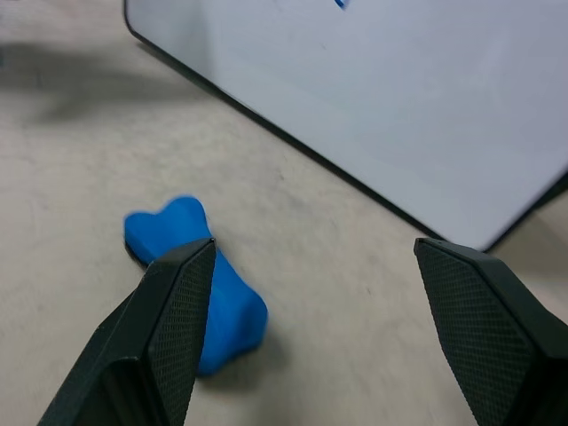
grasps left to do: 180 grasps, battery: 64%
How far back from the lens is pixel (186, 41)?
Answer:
around 0.250 meters
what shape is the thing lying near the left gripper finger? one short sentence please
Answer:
it's a chunky, elongated shape with flared ends, a bit like a bone.
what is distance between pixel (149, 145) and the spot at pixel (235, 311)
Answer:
around 0.129 meters
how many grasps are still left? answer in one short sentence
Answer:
there are 180 grasps left to do.
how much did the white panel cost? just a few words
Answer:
can't tell from the photo
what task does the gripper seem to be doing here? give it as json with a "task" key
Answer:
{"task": "reaching to pick up the blue object"}
